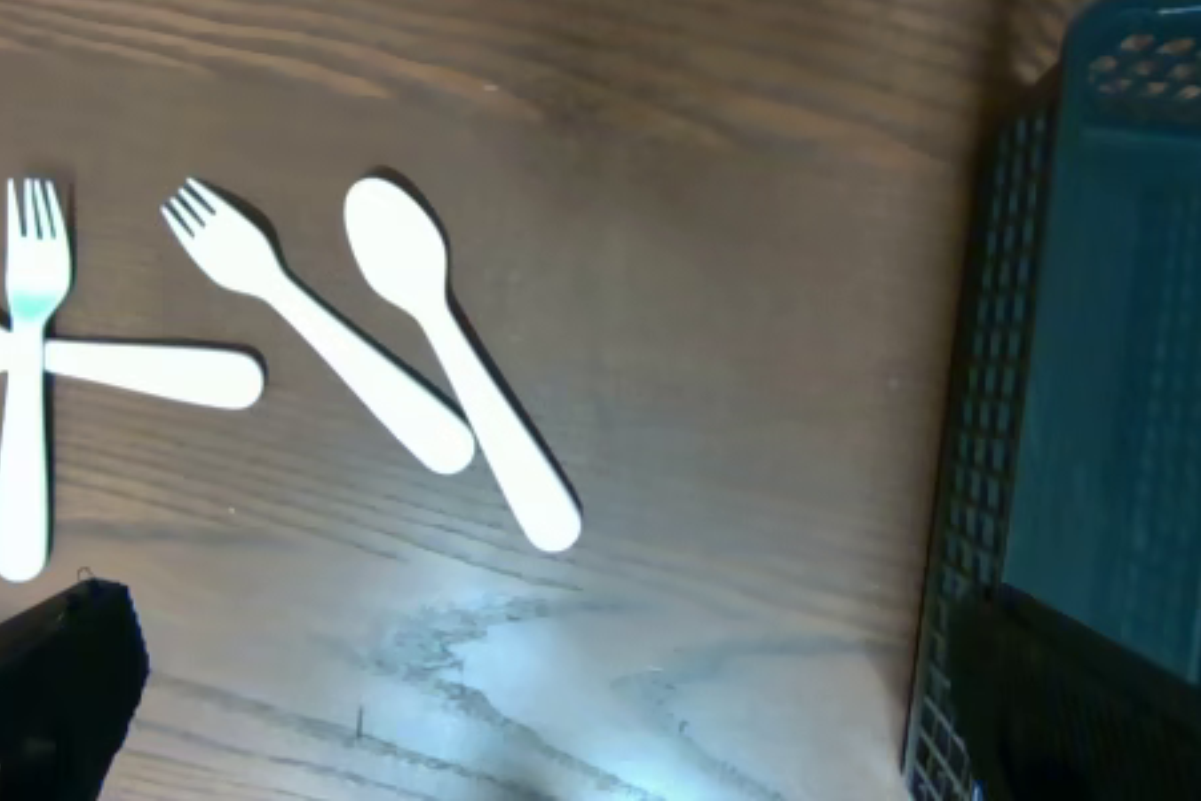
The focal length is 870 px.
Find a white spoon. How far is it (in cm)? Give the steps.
Location: (398, 243)
Edges: (365, 178), (552, 552)
Apparent size = sqrt((552 - 365)^2 + (552 - 178)^2) = 418 px
True size: about 16.3 cm
Depth = focal length * true size / apparent size = 870 * 16.3 / 418 = 33.9 cm
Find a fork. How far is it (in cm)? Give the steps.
Location: (35, 256)
Edges: (21, 581), (42, 183)
Apparent size = sqrt((42 - 21)^2 + (581 - 183)^2) = 399 px
True size: about 16.3 cm
Depth = focal length * true size / apparent size = 870 * 16.3 / 399 = 35.5 cm
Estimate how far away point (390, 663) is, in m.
0.34
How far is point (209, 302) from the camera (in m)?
0.35
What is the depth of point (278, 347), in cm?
34.7
